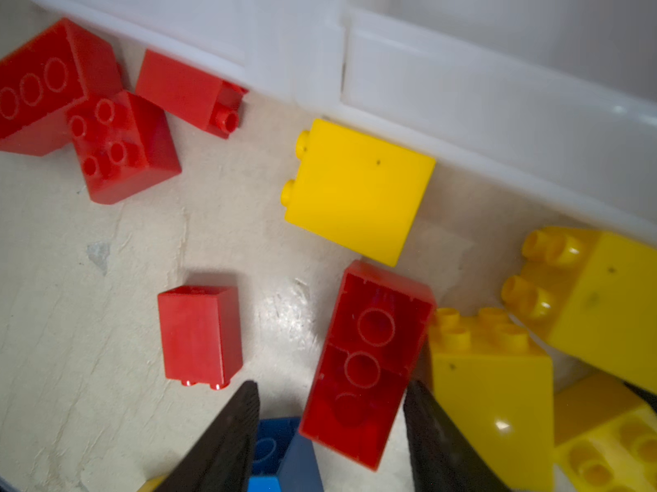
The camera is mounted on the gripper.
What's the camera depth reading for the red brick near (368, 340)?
roughly 9.7 cm
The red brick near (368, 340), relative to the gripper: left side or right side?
right
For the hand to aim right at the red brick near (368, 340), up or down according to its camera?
up
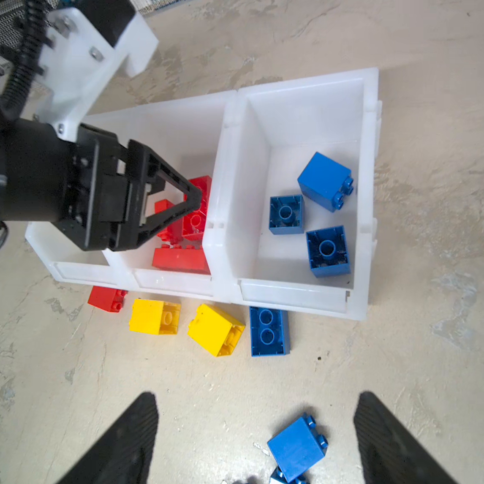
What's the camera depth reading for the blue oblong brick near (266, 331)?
roughly 26.6 cm
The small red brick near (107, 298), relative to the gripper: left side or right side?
left
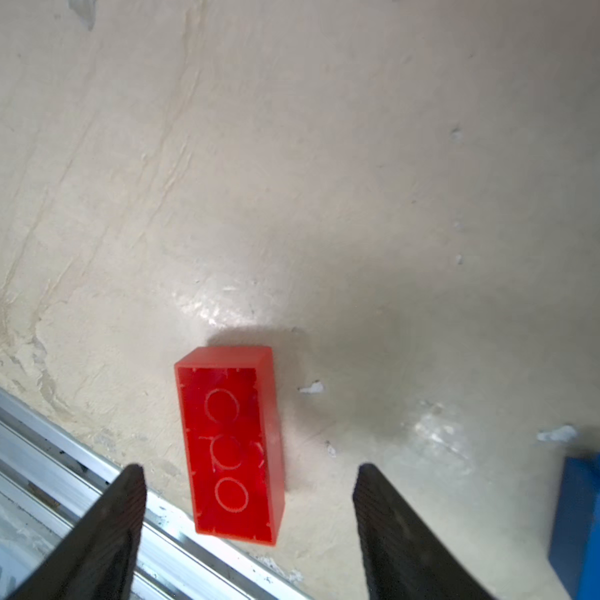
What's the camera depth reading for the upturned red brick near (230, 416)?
roughly 12.0 cm
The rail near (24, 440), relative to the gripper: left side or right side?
left
